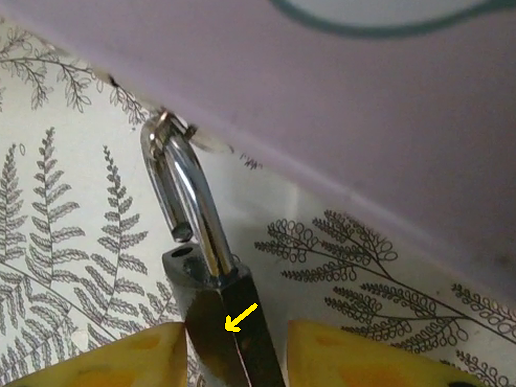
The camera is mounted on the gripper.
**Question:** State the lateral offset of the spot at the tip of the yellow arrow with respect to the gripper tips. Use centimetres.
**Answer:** left 0.2 cm

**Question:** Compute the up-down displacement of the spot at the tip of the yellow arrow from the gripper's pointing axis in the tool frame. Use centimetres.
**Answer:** up 1.1 cm

